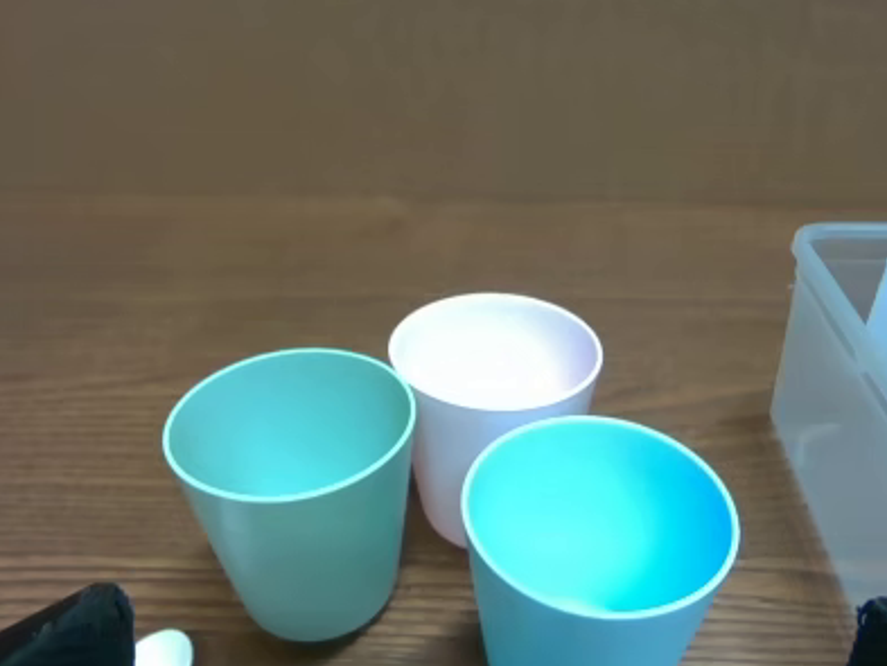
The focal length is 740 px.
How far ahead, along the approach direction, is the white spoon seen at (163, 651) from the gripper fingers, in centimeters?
About 11.0 cm
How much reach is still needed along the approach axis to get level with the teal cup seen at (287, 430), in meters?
About 0.165 m
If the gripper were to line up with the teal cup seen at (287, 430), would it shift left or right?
Left
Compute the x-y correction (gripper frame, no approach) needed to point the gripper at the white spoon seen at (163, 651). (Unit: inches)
Left by 4.5 in, down by 5.0 in
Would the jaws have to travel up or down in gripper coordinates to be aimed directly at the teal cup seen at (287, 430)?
Down
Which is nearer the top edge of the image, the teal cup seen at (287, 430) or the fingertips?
The teal cup seen at (287, 430)
